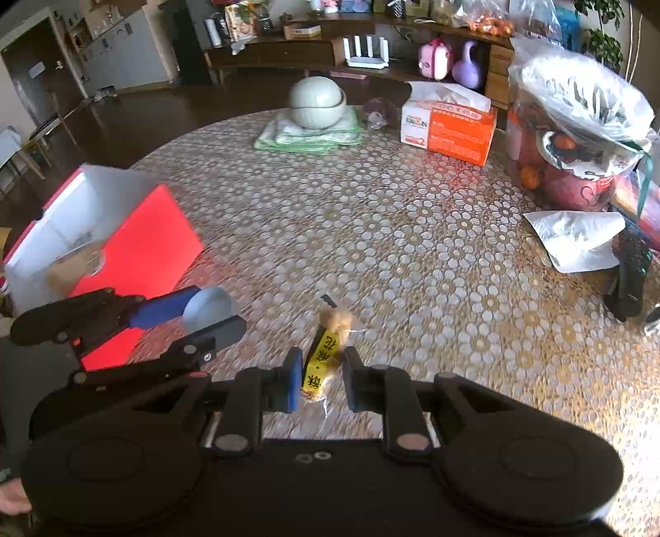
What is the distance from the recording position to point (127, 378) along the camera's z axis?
11.8 centimetres

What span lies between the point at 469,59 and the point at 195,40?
198.8 centimetres

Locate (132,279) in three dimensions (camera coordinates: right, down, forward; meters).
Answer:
(-0.194, -0.002, 0.268)

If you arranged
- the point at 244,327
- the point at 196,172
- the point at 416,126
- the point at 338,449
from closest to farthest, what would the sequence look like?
1. the point at 338,449
2. the point at 244,327
3. the point at 416,126
4. the point at 196,172

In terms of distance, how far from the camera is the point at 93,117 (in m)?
2.648

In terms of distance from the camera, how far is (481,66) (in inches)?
41.13

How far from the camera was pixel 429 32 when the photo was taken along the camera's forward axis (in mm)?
1207

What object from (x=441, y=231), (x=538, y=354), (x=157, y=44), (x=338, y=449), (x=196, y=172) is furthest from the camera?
(x=157, y=44)

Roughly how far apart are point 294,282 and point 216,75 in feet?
8.152

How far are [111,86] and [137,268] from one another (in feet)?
14.827

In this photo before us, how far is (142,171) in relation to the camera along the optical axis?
1.639 feet

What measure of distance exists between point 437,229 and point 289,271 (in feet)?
0.559

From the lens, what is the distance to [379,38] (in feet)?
4.278

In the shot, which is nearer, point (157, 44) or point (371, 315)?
point (371, 315)

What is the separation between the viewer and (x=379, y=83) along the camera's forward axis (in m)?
1.579

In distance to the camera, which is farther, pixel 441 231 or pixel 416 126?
pixel 416 126

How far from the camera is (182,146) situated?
0.521 m

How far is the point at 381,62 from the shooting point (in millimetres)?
1387

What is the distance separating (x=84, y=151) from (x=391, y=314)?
10.158ft

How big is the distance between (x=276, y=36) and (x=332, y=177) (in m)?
1.877

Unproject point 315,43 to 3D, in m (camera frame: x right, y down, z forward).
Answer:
(-0.052, -1.371, 1.384)

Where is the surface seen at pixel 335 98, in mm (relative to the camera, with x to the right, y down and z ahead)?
(17, -281, 411)

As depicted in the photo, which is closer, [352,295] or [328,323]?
[328,323]
